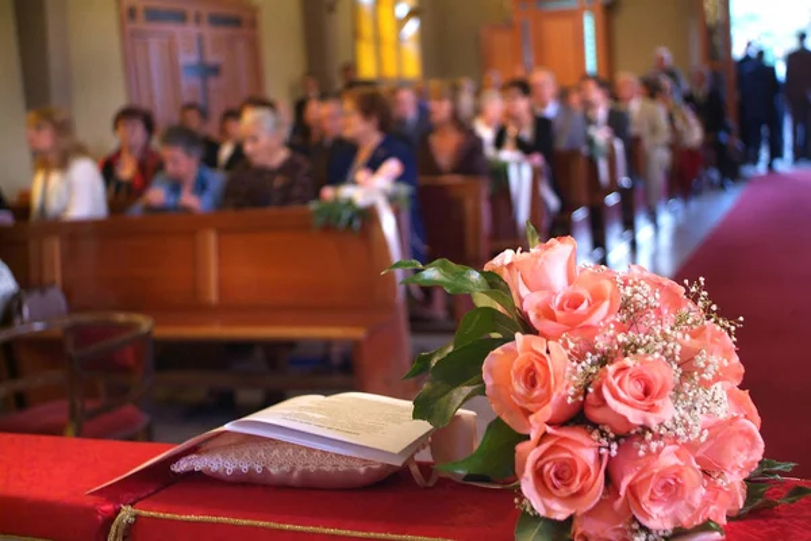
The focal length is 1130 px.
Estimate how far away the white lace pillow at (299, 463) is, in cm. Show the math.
Endpoints: (172, 466), (397, 468)
Actual size ≈ 29.5 cm
Size in the image = √((397 - 172)² + (468 - 466)²) = 225 px
Depth = focal length · actual size / size in the image = 1130 · 29.5 / 225 = 148.2 cm
